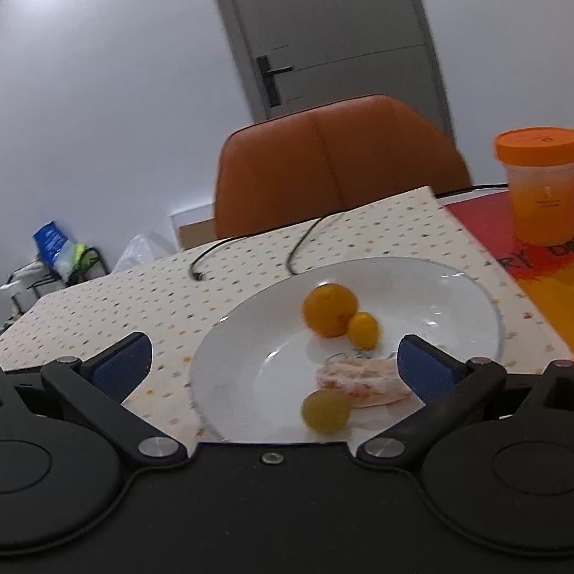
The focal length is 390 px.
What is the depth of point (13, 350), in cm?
44.6
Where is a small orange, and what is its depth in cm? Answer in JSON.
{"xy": [331, 305], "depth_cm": 28.1}
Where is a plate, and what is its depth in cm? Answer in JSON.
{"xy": [254, 367], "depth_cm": 27.9}
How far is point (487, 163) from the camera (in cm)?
134.1
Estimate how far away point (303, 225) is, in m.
0.570
